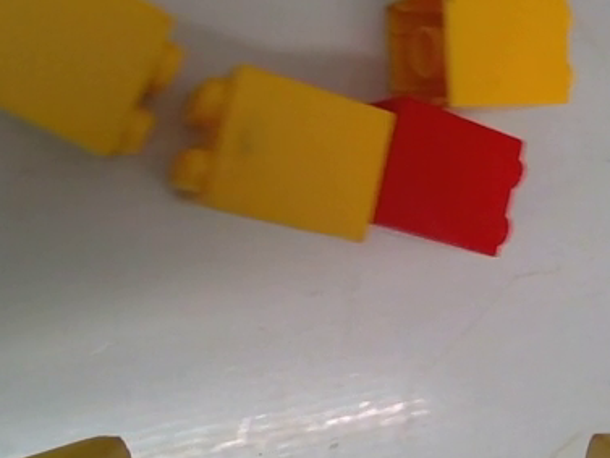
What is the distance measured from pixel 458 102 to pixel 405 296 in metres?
0.062

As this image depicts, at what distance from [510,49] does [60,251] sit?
122mm

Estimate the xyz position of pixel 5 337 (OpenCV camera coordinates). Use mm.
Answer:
(-70, 25, 153)

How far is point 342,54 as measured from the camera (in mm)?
177

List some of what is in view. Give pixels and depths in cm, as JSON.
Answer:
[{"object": "red lego", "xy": [449, 177], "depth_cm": 15.6}]

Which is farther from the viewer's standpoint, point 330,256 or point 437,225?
point 330,256

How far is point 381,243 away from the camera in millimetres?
185

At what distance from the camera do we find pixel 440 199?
155 millimetres

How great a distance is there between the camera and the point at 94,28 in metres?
0.125

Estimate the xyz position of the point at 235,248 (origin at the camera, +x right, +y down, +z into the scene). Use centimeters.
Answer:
(-1.8, 0.5, 17.0)

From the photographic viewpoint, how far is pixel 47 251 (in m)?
0.155

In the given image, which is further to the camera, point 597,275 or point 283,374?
point 597,275

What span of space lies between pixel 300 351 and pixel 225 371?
21 millimetres

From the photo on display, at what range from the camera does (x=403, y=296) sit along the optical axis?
0.189 metres

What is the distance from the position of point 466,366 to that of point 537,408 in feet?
0.114

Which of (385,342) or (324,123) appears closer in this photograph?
(324,123)

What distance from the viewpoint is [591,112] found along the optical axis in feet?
0.688

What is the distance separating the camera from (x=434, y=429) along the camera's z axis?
197 mm
